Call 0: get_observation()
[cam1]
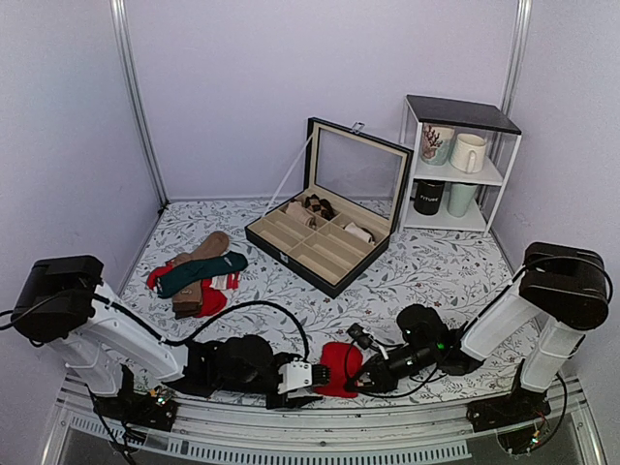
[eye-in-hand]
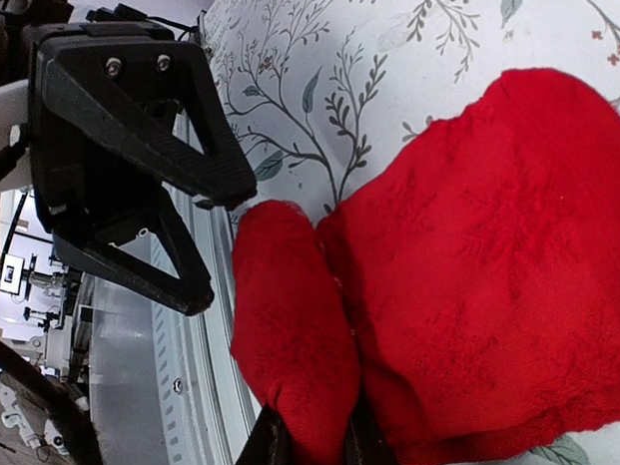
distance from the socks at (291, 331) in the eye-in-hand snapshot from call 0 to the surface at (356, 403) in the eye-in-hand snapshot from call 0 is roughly 2.5 cm
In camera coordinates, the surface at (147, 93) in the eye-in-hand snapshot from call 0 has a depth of 10.9 cm.
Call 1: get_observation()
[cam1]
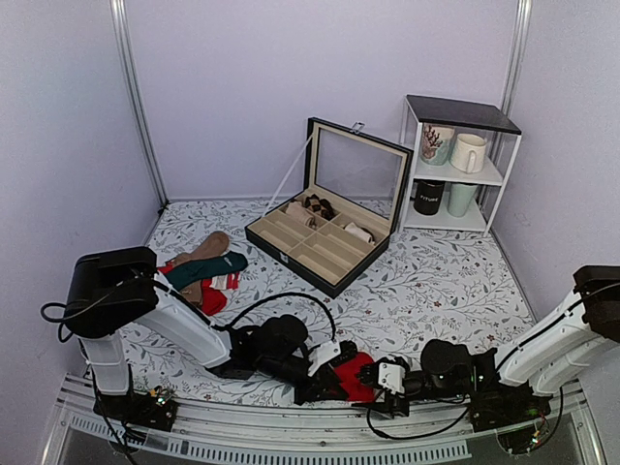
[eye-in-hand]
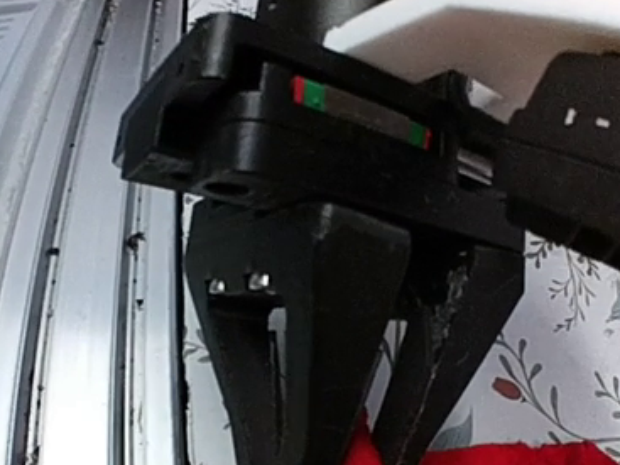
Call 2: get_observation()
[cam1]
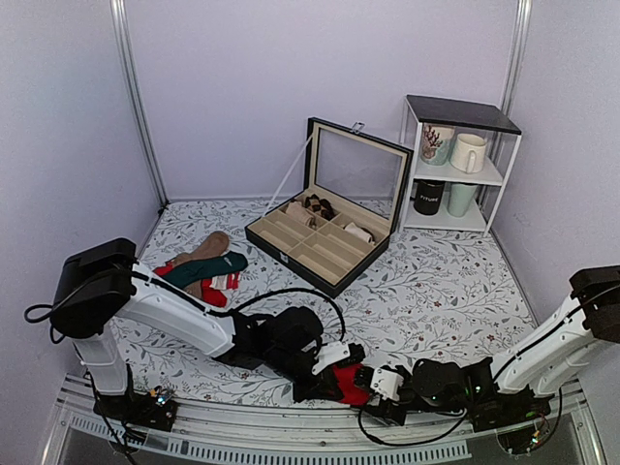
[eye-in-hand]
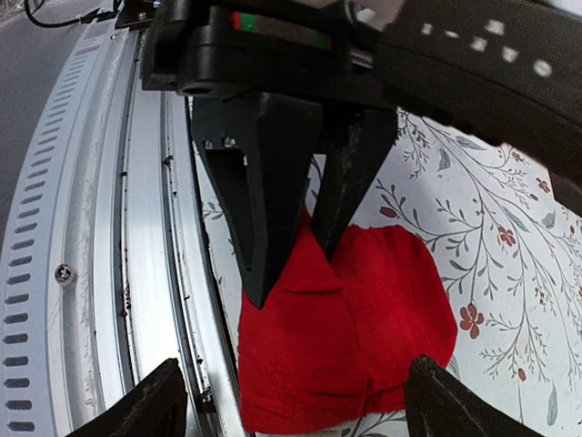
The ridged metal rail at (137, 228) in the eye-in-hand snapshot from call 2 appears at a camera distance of 15.0 cm.
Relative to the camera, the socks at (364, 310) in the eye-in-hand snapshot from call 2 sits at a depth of 13.0 cm.
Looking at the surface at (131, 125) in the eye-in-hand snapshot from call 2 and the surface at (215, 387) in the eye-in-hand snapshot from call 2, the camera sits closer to the surface at (215, 387) in the eye-in-hand snapshot from call 2.
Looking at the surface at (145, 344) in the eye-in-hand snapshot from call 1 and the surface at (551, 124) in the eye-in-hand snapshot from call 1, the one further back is the surface at (145, 344) in the eye-in-hand snapshot from call 1.
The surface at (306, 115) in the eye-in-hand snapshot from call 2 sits 8.0 cm from the camera.
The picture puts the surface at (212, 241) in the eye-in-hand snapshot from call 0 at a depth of 20.4 cm.
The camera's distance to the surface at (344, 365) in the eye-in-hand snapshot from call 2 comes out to 9.1 cm.
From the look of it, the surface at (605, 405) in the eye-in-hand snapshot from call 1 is 17.6 cm from the camera.
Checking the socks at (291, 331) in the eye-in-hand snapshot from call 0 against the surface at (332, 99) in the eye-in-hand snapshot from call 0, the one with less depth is the socks at (291, 331) in the eye-in-hand snapshot from call 0.
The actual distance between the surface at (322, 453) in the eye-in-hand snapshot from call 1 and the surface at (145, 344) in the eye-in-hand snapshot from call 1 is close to 8.4 cm.
